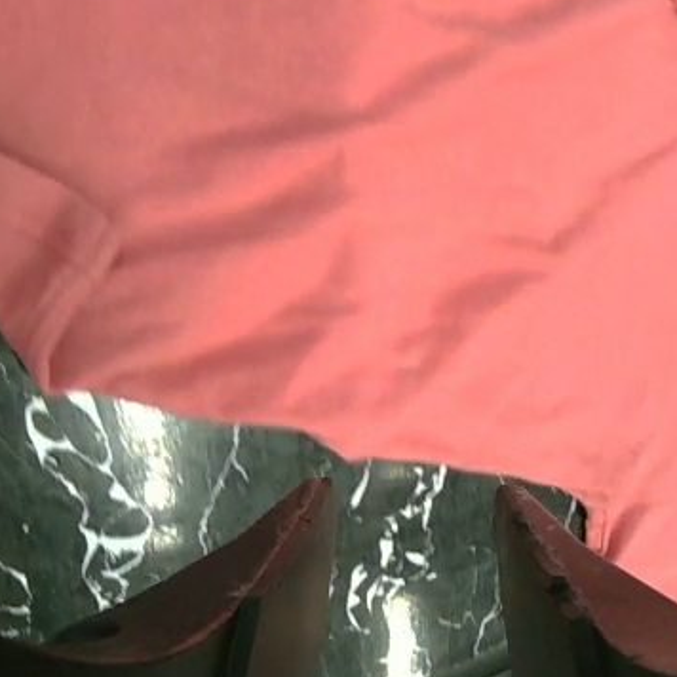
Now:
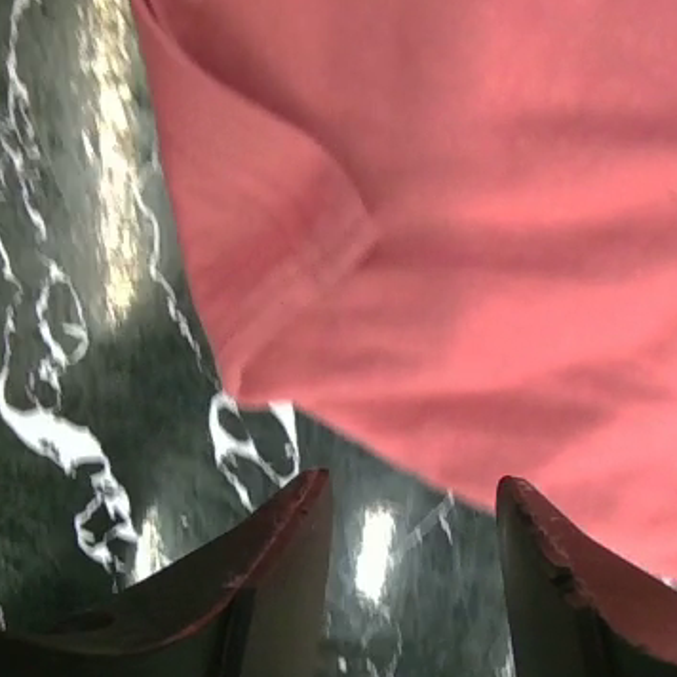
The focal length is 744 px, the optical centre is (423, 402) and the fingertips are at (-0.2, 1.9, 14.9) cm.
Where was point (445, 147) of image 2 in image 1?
[149, 172]
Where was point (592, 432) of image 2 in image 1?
[317, 348]
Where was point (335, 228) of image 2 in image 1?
[89, 241]
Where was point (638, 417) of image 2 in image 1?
[343, 329]
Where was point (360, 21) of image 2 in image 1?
[68, 100]
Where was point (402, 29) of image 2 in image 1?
[98, 101]
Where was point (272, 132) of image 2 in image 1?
[29, 180]
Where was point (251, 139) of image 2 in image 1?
[15, 187]
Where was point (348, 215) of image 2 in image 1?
[96, 230]
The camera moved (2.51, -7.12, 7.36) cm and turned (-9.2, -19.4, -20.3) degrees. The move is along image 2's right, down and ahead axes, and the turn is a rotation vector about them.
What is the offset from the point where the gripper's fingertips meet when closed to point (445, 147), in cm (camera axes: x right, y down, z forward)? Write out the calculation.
In image 1: (149, 172)
Lens distortion: small
With the camera's turn undone = (149, 172) rotated by (9.2, 19.4, 20.3) degrees = (517, 8)
Shift in y = 8 − 147 = -139 px
Pixels from centre = 8 − 402 = -394 px
Depth = (focal length × move down − pixels from centre × move ahead) ÷ shift = (744 × (-7.12) − (-394) × 7.36) ÷ (-139) = (-5297.28 − (-2899.84)) ÷ (-139) = -2397.44 ÷ (-139) = 17.2 cm
Right of the camera = (x − centre x) × depth ÷ focal length = (445 − 423) × 17.2 ÷ 744 = 0.5 cm
Down from the camera = (y − centre y) × depth ÷ focal length = (147 − 402) × 17.2 ÷ 744 = -5.9 cm
Offset = (right, down, depth) − fingertips = (0.5, -5.9, 17.2) − (-0.2, 1.9, 14.9) = (0.7, -7.8, 2.3) cm
Would closing now pinch that exact spot? no
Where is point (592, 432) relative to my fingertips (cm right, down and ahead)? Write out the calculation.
In image 1: (317, 348)
Lens distortion: small
With the camera's turn undone = (317, 348) rotated by (9.2, 19.4, 20.3) degrees = (616, 236)
Shift in y = 236 − 432 = -196 px
Pixels from centre = 236 − 402 = -166 px
Depth = (focal length × move down − pixels from centre × move ahead) ÷ shift = (744 × (-7.12) − (-166) × 7.36) ÷ (-196) = (-5297.28 − (-1221.76)) ÷ (-196) = -4075.52 ÷ (-196) = 20.8 cm
Right of the camera = (x − centre x) × depth ÷ focal length = (592 − 423) × 20.8 ÷ 744 = 4.7 cm
Down from the camera = (y − centre y) × depth ÷ focal length = (432 − 402) × 20.8 ÷ 744 = 0.8 cm
Offset = (right, down, depth) − fingertips = (4.7, 0.8, 20.8) − (-0.2, 1.9, 14.9) = (4.9, -1.1, 5.9) cm
Would closing now pinch that exact spot? no
